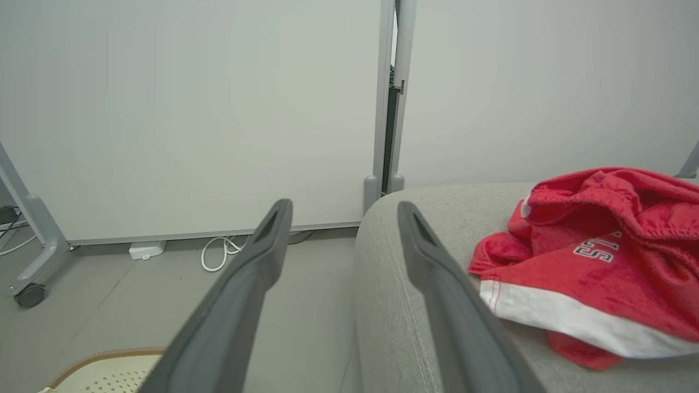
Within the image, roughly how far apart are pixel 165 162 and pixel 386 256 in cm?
64.5

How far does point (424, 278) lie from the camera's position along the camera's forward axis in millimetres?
81

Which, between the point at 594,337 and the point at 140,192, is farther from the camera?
the point at 140,192

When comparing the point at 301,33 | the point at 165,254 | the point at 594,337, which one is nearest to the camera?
the point at 594,337

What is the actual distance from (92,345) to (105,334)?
0.030 m

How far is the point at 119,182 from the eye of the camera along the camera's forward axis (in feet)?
2.306

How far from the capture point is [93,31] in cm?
53.3

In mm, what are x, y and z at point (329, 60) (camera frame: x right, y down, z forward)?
(-41, -313, 615)

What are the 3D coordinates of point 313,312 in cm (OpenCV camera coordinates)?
(-8.2, 29.4, 66.4)

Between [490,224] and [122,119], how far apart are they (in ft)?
2.668

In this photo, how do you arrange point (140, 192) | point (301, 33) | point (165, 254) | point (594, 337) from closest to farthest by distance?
point (594, 337) < point (301, 33) < point (140, 192) < point (165, 254)

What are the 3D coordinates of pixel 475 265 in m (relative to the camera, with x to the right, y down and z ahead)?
(0.139, 0.076, 0.286)

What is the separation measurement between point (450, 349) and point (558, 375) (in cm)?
22.3

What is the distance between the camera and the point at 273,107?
25.71 inches

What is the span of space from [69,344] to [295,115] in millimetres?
752

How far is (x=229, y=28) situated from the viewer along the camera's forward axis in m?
0.562

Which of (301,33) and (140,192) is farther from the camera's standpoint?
(140,192)

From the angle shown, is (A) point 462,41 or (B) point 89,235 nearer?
(A) point 462,41

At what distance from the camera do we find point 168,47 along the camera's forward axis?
565mm

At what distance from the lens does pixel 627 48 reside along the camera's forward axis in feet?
2.128

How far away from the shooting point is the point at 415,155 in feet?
2.504

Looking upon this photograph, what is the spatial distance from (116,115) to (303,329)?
67.8cm

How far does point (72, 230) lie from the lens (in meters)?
0.760
